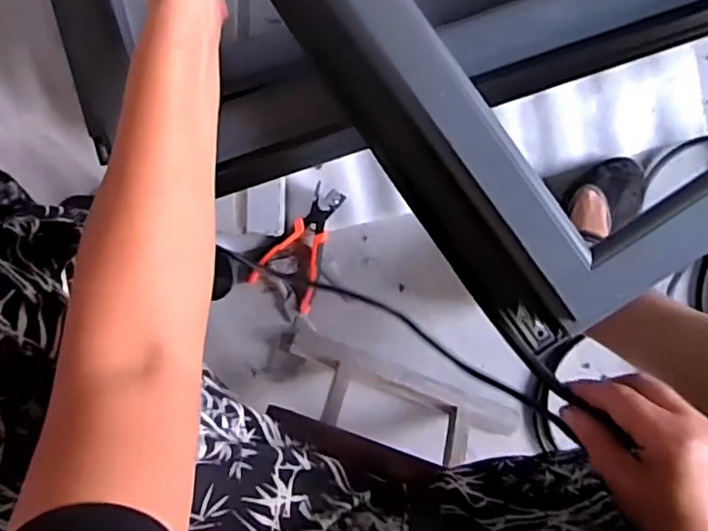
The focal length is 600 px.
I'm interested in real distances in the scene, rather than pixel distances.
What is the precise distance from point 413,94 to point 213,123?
0.421ft

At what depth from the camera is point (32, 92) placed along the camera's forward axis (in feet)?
2.35

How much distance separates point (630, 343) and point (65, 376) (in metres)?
0.52

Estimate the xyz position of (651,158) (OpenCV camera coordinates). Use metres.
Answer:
(0.373, -0.136, 0.790)

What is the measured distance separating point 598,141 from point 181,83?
1.977 ft

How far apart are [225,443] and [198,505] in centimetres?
4.5

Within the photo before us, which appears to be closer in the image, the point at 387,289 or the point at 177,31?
the point at 177,31

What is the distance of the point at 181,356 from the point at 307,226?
18.39 inches

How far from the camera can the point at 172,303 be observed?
33.4 centimetres

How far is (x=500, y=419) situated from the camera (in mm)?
852

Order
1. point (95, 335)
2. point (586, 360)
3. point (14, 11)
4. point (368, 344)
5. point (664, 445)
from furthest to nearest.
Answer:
1. point (368, 344)
2. point (586, 360)
3. point (14, 11)
4. point (664, 445)
5. point (95, 335)

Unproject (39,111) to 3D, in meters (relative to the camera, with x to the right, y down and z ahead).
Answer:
(-0.400, -0.195, 0.727)

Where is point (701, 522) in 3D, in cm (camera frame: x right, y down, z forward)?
(20.5, 15.3, 38.4)

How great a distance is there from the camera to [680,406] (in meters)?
0.41

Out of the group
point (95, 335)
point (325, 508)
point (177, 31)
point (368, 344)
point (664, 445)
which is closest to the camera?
point (95, 335)

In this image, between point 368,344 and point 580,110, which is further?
point 368,344

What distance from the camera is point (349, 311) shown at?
97.1 centimetres

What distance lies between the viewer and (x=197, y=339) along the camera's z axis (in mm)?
350

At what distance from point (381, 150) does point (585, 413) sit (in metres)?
0.23

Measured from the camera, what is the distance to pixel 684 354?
0.57 metres

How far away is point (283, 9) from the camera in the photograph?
411mm

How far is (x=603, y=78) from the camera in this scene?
0.76 metres
